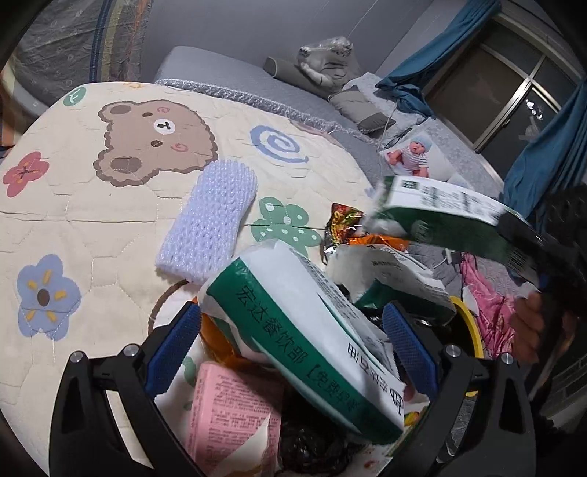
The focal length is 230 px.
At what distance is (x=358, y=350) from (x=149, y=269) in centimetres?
17.1

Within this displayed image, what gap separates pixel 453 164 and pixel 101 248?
1693 mm

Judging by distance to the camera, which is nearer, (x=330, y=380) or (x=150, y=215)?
(x=330, y=380)

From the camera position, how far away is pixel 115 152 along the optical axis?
0.202 metres

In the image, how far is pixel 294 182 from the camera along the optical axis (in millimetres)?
341

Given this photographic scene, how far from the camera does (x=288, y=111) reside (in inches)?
39.52

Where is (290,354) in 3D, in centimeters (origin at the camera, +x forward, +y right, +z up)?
(9.5, -0.1, -5.4)

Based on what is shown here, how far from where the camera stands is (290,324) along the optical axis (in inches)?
3.83

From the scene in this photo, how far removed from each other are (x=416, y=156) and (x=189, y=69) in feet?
4.467

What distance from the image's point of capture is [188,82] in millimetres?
678

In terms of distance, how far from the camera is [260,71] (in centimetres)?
134.7

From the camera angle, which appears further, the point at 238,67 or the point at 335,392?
the point at 238,67

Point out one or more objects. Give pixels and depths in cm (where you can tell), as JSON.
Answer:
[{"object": "doll", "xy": [415, 154], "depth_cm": 118.7}, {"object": "quilt", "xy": [91, 220]}, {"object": "lavender foam net sleeve", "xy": [209, 228]}, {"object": "pink carton", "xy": [227, 417], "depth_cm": 9.9}]

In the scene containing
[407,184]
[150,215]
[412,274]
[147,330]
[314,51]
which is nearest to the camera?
[147,330]

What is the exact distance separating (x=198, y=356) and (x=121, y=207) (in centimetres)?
15.9

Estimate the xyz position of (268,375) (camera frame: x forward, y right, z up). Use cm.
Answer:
(13.7, -1.7, -9.6)

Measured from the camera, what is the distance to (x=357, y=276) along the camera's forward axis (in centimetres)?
19.9

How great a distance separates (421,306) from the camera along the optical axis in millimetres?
195
